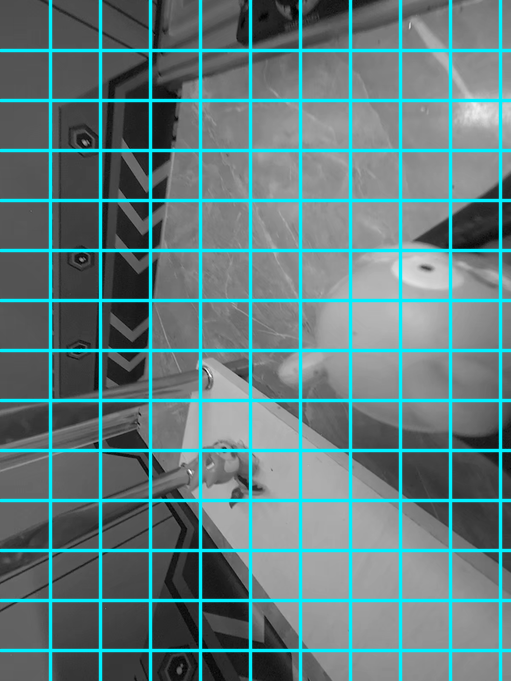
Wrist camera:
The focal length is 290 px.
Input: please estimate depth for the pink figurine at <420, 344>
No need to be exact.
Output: 2 inches
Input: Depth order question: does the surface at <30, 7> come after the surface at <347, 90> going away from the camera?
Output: Yes
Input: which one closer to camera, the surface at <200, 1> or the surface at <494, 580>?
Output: The surface at <494, 580>
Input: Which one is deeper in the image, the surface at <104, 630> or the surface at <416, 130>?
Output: The surface at <104, 630>
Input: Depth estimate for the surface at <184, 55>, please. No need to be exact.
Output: 17 inches
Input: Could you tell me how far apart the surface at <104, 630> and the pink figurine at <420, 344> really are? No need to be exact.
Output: 23 inches
